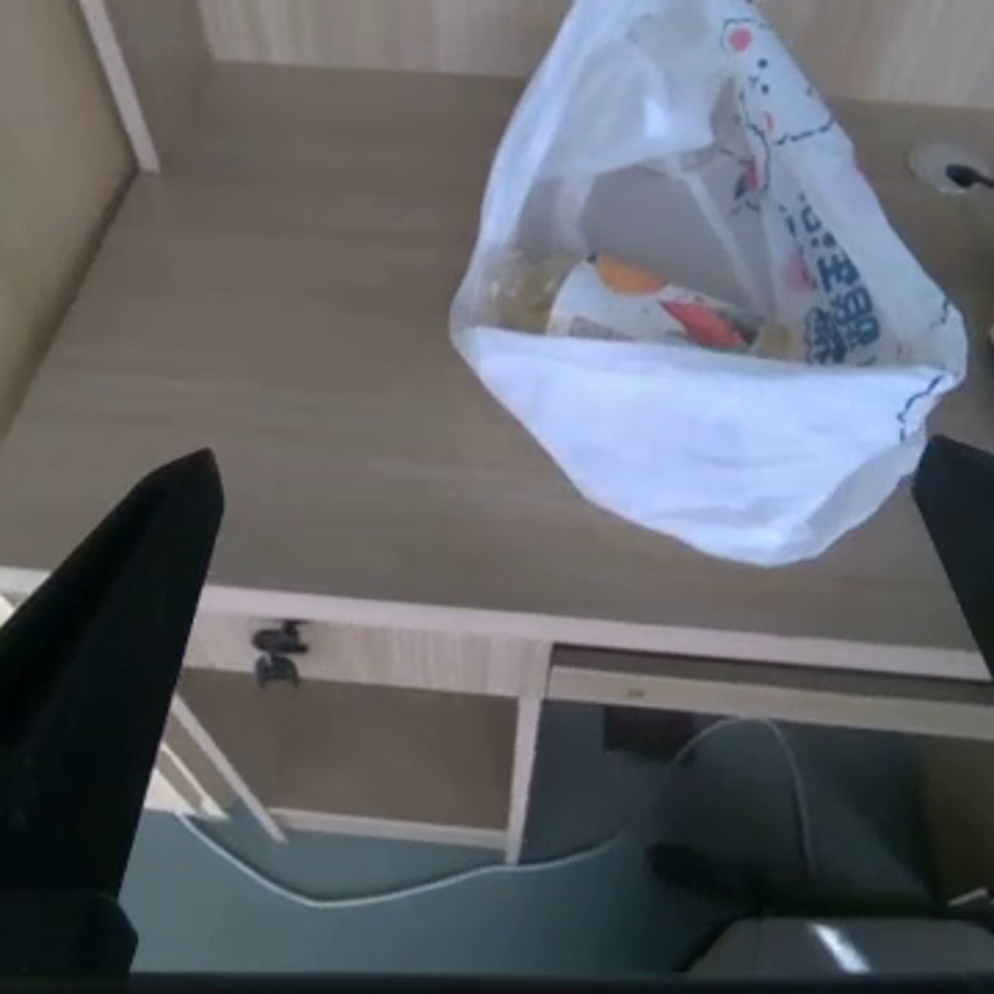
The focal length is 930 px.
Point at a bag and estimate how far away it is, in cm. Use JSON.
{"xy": [675, 164], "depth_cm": 57.5}
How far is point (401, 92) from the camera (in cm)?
69.4
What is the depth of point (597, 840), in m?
1.05
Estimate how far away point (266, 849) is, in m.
1.05
